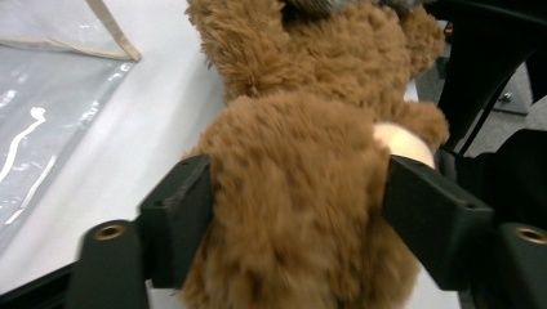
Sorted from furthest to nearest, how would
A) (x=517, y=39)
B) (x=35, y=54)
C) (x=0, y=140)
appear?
(x=517, y=39), (x=35, y=54), (x=0, y=140)

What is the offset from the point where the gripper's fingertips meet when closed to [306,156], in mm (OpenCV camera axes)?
(2, -7, -16)

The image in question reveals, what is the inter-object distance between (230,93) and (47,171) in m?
0.167

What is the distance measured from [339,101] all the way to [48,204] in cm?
22.0

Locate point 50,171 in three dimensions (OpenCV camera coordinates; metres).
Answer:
(-0.177, 0.014, 0.220)

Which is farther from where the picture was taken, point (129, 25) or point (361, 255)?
point (129, 25)

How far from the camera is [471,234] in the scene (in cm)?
6.5

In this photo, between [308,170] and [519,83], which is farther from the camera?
[519,83]

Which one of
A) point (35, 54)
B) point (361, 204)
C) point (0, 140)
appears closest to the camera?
point (361, 204)

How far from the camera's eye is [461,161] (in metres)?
0.368

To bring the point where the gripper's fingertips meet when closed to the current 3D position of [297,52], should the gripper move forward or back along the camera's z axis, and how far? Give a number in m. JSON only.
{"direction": "forward", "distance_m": 0.054}

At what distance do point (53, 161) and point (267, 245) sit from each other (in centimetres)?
22.5

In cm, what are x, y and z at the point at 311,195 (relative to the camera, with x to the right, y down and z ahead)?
(1.2, 1.3, 9.2)

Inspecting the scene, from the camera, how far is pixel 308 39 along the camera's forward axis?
17.1 cm

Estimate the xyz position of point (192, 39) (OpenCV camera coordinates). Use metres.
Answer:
(-0.093, -0.132, 0.320)

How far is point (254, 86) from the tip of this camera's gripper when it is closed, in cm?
7.1

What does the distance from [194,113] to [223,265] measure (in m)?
0.193

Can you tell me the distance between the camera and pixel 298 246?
8.7 cm

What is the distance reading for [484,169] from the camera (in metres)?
0.334

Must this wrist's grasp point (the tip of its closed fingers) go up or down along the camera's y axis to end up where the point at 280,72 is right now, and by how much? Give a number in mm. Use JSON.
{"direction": "up", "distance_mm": 54}

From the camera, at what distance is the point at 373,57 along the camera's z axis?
0.177 m

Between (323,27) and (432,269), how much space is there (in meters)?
0.150

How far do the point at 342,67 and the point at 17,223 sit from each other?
246 mm

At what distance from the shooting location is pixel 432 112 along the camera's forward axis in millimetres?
193

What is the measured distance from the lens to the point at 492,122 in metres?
1.136

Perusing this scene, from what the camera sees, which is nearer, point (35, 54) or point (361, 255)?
point (361, 255)

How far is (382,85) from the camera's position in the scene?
17.5 centimetres
